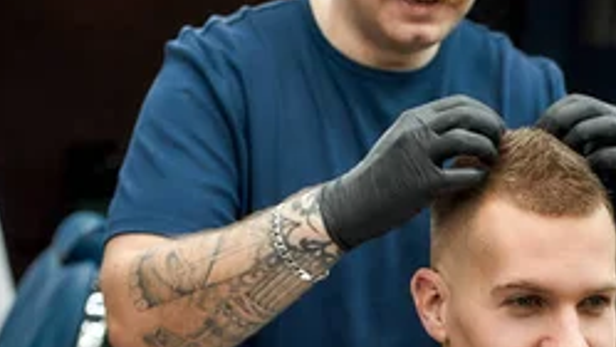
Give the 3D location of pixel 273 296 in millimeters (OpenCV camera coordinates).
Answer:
(-30, 107, 1110)

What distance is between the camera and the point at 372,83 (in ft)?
4.17

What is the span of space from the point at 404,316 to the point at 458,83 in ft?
0.82

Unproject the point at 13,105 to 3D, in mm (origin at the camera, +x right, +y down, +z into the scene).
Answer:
(-1473, -337, 6653)

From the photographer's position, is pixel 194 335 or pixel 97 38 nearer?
pixel 194 335

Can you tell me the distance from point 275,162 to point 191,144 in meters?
0.08

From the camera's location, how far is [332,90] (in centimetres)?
127

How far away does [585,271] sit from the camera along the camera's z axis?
1.11 m

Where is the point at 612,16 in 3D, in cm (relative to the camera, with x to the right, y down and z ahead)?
(176, -92, 723)

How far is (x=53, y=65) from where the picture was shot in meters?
6.68

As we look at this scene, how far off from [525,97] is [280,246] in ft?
1.25

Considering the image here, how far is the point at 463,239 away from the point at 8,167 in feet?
18.9

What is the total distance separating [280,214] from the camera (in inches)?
43.4

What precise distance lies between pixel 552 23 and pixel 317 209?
6.41 m

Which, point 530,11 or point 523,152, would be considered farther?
point 530,11

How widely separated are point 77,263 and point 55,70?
4448 mm

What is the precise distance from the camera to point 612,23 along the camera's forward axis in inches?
285

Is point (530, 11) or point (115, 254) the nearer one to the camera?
point (115, 254)

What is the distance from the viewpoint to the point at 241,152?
126 centimetres

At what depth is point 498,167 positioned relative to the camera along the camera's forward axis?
1.13m

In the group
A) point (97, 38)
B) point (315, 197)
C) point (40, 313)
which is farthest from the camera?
point (97, 38)

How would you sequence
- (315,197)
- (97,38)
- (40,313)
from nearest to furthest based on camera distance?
(315,197)
(40,313)
(97,38)

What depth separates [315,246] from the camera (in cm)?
108
